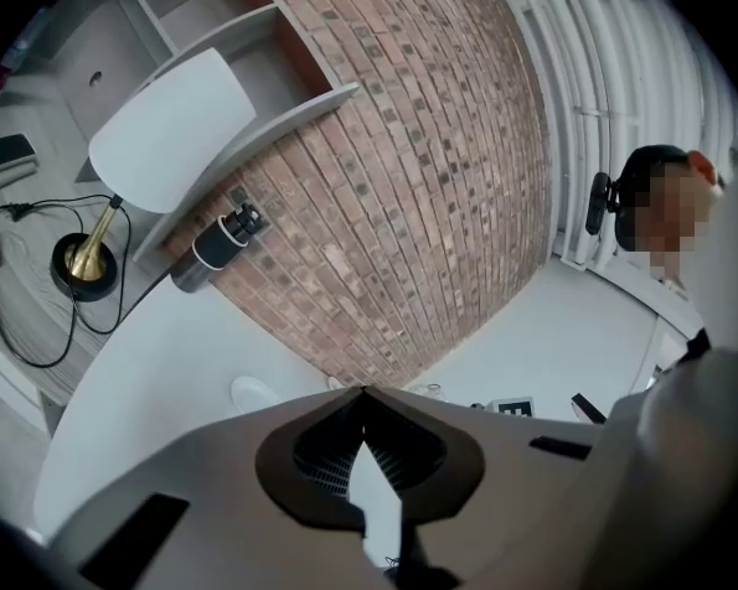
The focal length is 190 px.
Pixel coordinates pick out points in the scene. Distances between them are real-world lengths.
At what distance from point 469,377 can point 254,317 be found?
1.24 meters

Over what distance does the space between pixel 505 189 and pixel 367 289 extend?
803 millimetres

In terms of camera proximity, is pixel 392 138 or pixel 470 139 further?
pixel 470 139

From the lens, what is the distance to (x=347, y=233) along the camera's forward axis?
54.6 cm

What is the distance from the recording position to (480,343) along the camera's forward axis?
1.17 meters

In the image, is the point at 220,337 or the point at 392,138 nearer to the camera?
the point at 220,337

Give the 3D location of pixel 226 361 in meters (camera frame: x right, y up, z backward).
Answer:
(-0.326, -0.153, -0.352)

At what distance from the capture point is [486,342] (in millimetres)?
1156

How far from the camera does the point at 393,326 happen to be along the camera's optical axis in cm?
83.2

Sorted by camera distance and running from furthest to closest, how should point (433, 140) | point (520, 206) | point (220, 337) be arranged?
1. point (520, 206)
2. point (433, 140)
3. point (220, 337)

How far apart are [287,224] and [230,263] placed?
7.72 inches

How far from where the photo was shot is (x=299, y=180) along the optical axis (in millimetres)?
422

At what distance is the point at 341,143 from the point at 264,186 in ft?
0.75

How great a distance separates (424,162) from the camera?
1.709 feet

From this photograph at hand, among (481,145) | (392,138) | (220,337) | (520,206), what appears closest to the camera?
(220,337)

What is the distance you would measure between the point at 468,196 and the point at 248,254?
0.80 m

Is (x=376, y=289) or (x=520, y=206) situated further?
(x=520, y=206)

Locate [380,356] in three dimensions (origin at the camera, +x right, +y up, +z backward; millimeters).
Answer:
(57, -306, -906)

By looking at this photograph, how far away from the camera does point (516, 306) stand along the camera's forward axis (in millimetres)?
1203

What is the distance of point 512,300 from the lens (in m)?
1.24

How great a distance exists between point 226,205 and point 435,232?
2.227ft

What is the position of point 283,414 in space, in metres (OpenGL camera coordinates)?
(-0.036, -0.051, -0.068)

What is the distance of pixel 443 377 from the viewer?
1.14m
